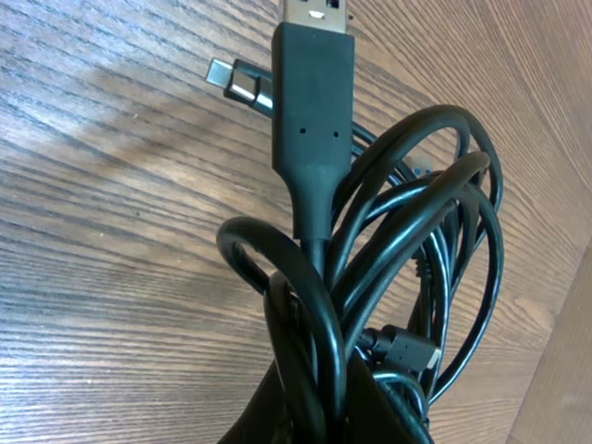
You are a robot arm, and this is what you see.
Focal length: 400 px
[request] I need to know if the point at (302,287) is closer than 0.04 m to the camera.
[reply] nope
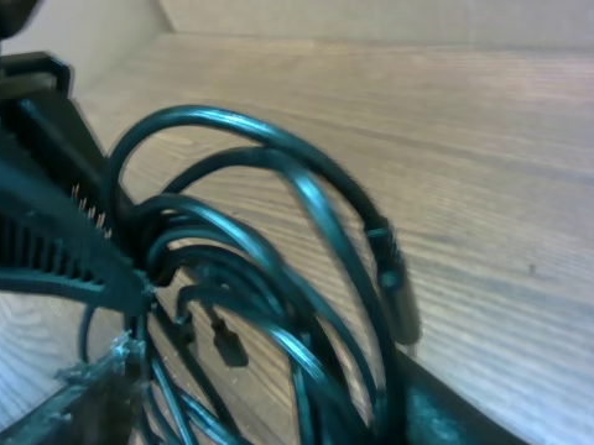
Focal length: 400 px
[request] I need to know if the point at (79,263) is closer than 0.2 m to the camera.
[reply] yep
